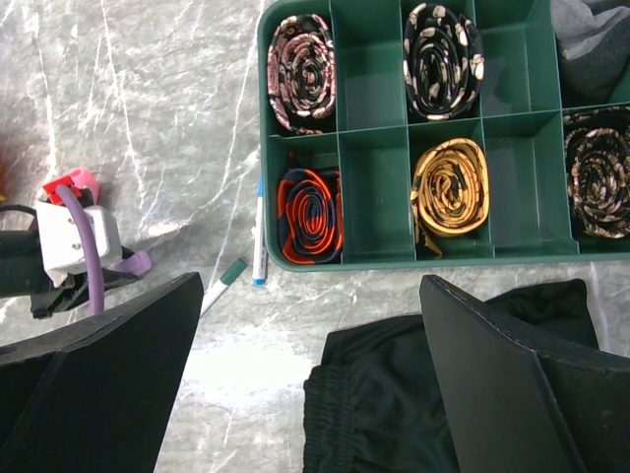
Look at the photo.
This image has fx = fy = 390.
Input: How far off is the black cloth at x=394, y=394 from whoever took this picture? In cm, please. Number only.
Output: 34.9
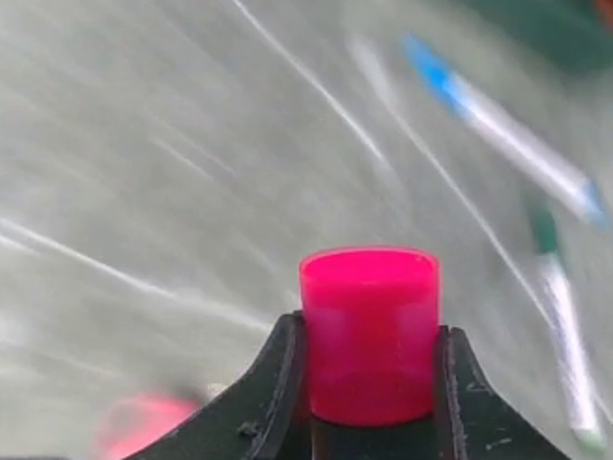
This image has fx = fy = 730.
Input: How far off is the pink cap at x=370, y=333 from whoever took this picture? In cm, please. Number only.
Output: 13.1
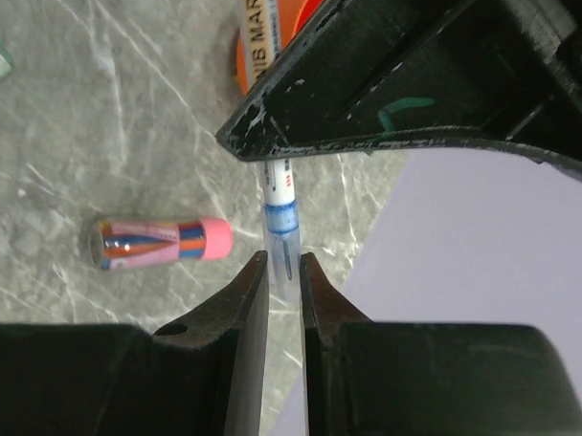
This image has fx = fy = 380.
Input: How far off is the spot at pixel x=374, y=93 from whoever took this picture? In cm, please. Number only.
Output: 11.1
